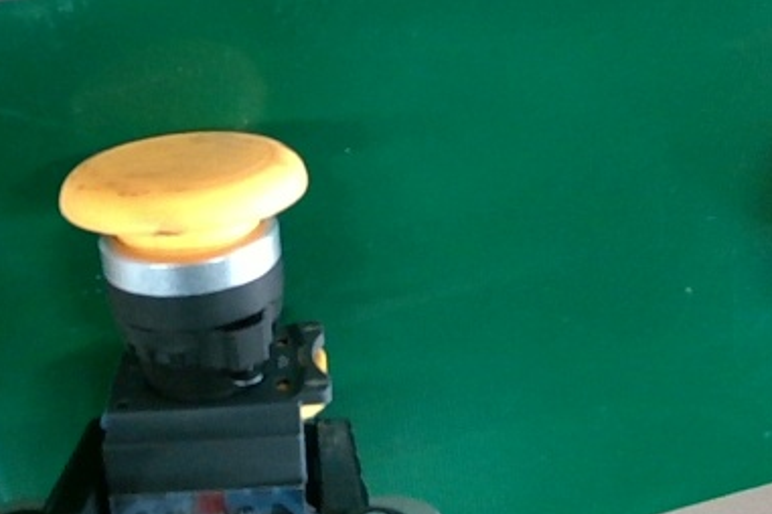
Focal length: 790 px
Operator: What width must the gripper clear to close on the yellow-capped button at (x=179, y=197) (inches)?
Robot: 1.4 inches.
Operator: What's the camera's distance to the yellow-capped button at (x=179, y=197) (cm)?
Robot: 11.4 centimeters.
